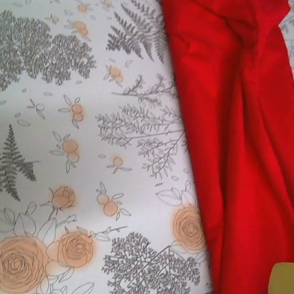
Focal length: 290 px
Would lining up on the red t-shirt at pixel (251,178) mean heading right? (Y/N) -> Y
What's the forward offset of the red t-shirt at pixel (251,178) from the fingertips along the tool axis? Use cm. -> 19 centimetres
